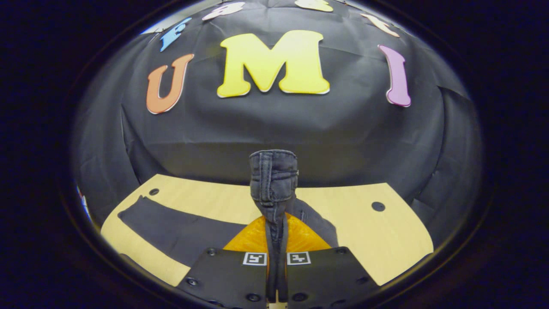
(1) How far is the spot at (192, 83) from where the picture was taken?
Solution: 379 millimeters
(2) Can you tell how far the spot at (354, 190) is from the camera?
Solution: 418 millimeters
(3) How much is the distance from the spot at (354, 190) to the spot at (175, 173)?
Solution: 784 millimeters
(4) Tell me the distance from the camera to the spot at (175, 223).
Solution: 274 millimeters
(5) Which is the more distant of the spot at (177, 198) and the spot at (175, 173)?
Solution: the spot at (175, 173)
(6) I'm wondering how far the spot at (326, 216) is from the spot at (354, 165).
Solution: 267 millimeters
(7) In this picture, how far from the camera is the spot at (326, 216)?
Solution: 320 millimeters
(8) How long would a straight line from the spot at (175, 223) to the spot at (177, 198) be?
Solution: 140 millimeters
